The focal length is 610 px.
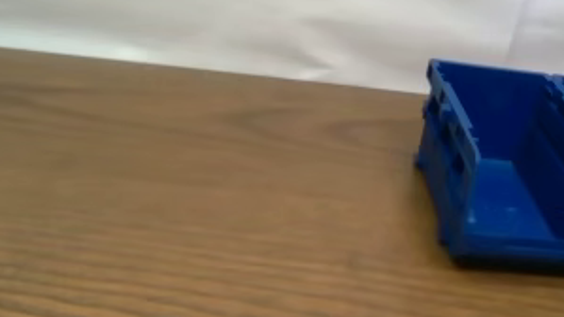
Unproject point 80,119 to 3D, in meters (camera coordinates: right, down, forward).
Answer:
(-0.163, -0.031, 0.508)

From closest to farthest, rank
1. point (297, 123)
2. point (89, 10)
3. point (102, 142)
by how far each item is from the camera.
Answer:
point (102, 142)
point (297, 123)
point (89, 10)

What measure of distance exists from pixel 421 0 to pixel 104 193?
0.332 m

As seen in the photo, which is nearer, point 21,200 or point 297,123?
point 21,200

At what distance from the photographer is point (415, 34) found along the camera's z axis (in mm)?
579

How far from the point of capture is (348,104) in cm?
58.3

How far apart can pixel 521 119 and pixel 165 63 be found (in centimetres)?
34.2

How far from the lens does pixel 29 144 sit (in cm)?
46.8

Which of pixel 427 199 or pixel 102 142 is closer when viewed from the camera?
pixel 427 199

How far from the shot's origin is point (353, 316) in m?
0.338

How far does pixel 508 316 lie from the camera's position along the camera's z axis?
0.348m

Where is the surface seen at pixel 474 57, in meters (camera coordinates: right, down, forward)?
(0.187, -0.097, 0.585)

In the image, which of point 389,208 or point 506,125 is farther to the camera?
point 506,125

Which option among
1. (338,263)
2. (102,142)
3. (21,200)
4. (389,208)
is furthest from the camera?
(102,142)

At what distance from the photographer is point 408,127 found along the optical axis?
551 mm

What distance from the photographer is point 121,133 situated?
495mm

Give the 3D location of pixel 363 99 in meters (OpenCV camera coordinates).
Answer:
(0.080, -0.057, 0.595)

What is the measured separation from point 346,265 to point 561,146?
7.15 inches

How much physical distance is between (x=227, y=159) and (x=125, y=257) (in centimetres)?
13.3

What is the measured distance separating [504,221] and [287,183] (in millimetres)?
158

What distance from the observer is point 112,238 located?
38.0cm

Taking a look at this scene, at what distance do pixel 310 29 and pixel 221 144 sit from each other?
6.35 inches

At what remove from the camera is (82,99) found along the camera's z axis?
53.9 cm
